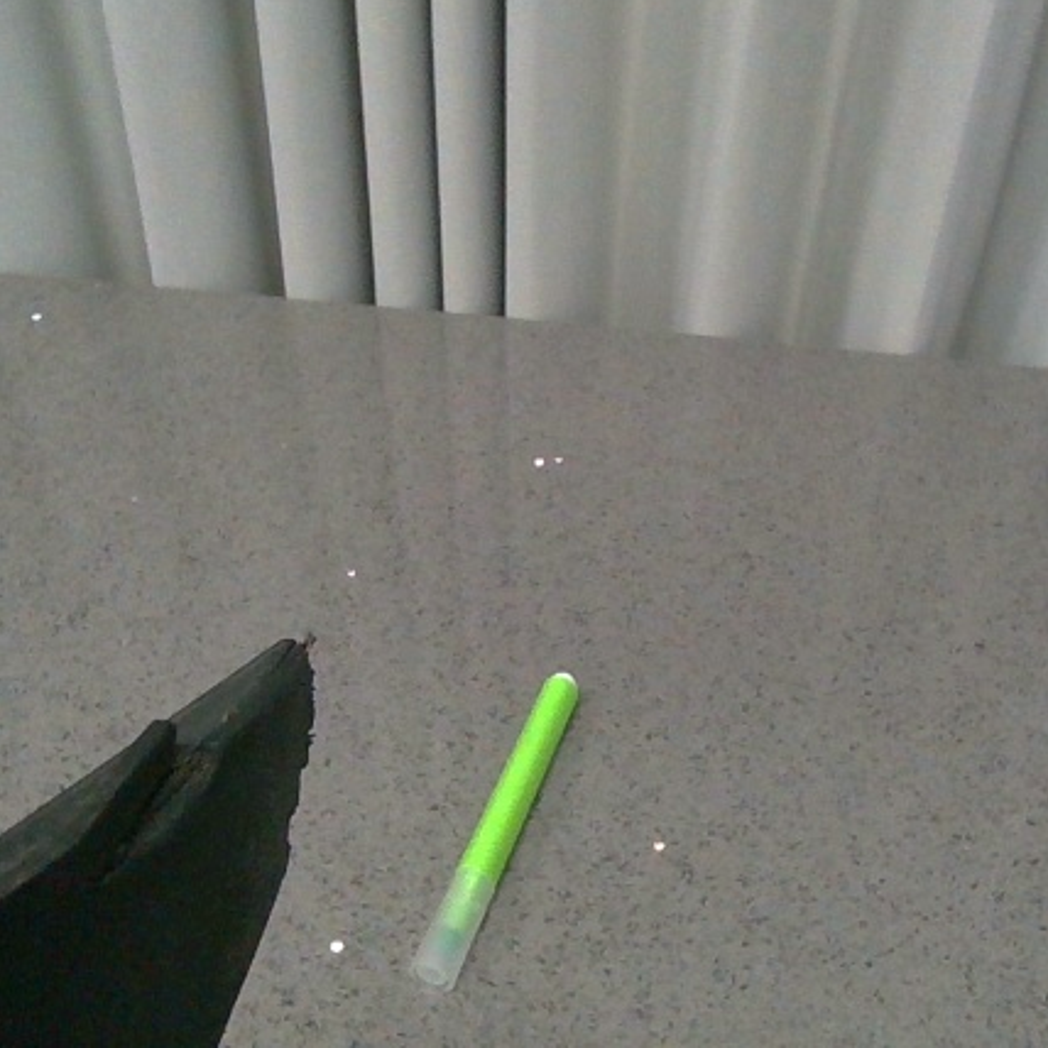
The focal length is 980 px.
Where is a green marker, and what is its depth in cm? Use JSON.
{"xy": [483, 863], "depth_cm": 33.6}
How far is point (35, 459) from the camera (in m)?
0.545
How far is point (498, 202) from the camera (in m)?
0.680
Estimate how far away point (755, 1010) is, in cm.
30.4
